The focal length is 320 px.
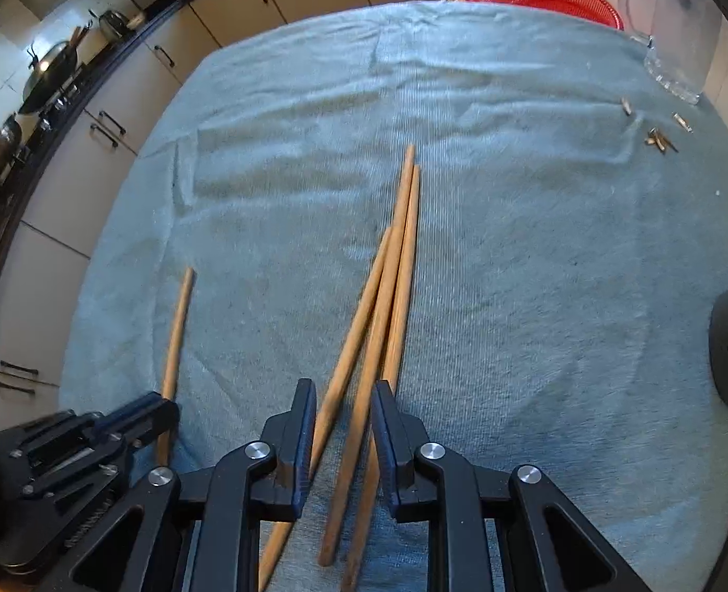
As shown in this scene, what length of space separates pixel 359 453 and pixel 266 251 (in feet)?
0.416

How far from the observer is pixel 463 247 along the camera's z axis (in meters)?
0.161

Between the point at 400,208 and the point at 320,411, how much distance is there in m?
0.113

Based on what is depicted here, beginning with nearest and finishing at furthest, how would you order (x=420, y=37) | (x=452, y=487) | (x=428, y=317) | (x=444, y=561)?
(x=444, y=561)
(x=452, y=487)
(x=428, y=317)
(x=420, y=37)

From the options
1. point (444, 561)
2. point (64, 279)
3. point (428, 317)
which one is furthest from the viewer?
point (64, 279)

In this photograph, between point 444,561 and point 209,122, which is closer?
point 444,561

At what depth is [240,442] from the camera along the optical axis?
0.501 feet

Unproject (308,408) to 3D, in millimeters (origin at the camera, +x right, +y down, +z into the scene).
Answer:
(-18, 38, 103)

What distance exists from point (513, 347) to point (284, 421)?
0.350ft

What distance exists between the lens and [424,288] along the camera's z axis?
0.158 metres

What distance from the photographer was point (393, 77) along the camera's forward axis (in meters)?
0.220

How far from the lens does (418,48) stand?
0.753ft

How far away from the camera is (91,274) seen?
240mm

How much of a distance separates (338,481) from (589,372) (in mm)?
132

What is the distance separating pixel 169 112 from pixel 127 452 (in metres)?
0.393

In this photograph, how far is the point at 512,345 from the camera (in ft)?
0.456

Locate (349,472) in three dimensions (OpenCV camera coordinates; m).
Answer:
(-0.006, 0.082, 0.133)

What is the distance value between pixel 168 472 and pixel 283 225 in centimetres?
15.8

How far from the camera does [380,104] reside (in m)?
0.211

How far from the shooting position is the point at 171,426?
0.163m

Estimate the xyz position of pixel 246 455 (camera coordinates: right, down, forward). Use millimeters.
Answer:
(-31, 42, 73)

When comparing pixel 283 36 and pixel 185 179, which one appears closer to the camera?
pixel 185 179
